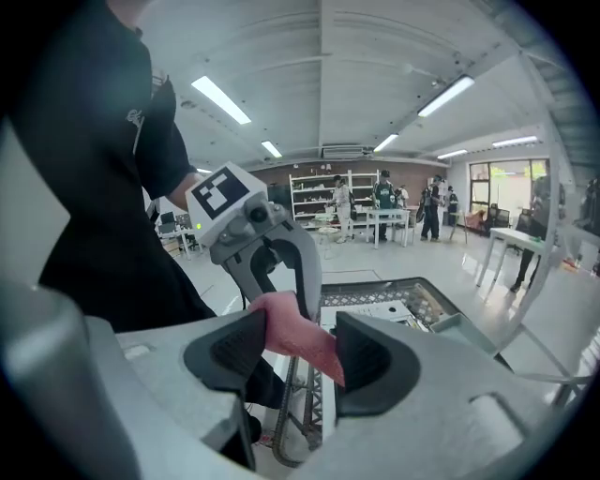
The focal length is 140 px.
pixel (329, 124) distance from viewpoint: 259 centimetres
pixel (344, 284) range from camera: 66 centimetres
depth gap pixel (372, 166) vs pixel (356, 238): 67 centimetres
